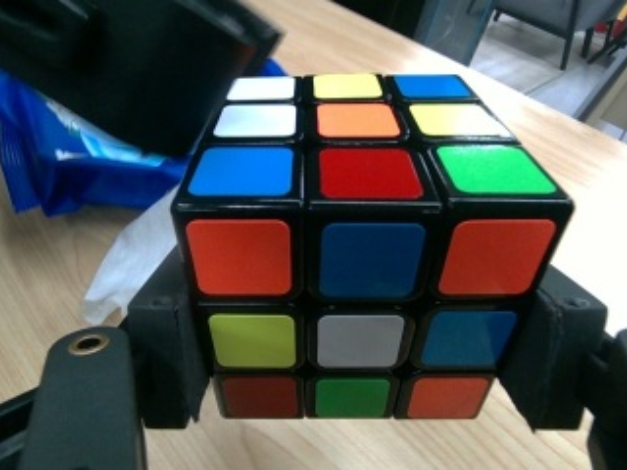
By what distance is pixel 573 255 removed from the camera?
27.9 cm

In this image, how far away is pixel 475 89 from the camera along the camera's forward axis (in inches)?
18.30

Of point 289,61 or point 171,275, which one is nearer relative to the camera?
point 171,275

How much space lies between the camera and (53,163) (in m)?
0.184

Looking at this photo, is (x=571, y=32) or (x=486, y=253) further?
(x=571, y=32)

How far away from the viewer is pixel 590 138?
0.429 m

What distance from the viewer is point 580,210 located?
0.323 m

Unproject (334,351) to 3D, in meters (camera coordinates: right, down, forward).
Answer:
(0.004, 0.022, 0.080)

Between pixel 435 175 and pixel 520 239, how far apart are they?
0.64 inches

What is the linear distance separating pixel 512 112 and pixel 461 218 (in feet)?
1.418

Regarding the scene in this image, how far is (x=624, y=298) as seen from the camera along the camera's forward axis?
0.258 m

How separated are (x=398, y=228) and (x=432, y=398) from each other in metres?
0.046

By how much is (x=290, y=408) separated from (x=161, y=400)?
3.1 cm

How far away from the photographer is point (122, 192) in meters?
0.206

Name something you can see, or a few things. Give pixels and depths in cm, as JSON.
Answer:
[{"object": "cube", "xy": [367, 243], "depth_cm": 6.6}]

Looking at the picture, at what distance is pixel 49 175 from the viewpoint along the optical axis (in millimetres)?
184

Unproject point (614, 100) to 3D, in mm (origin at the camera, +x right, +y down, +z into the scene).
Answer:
(970, -433, 1368)
